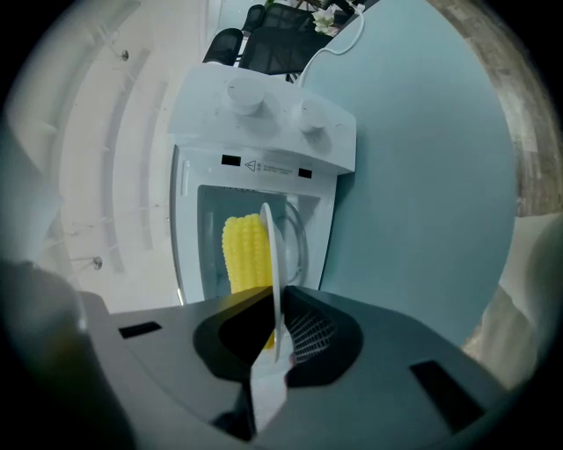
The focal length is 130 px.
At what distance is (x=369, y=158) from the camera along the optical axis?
16.1 cm

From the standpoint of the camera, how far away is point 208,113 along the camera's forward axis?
107mm

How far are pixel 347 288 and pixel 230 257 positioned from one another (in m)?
0.192

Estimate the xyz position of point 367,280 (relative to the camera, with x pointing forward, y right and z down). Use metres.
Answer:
(0.164, 0.123, 0.085)

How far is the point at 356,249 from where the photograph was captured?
18.5 centimetres

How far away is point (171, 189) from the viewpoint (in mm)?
127

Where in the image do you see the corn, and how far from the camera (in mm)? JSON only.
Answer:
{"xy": [246, 255], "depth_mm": 109}

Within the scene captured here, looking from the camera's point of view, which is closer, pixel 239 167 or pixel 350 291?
pixel 239 167

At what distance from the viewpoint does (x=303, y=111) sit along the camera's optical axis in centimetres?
12.3

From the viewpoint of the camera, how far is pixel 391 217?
0.448 ft

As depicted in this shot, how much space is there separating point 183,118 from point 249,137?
77 mm

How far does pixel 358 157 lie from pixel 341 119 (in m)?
0.063

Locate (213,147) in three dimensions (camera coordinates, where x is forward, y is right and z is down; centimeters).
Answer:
(12.6, -7.5, -8.3)

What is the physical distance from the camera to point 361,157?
172 mm

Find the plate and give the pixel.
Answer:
(273, 264)

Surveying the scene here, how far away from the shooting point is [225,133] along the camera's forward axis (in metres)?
0.121

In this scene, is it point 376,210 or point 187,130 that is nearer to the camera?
point 187,130

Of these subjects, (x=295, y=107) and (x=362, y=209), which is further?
(x=362, y=209)

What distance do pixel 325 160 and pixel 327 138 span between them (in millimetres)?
29
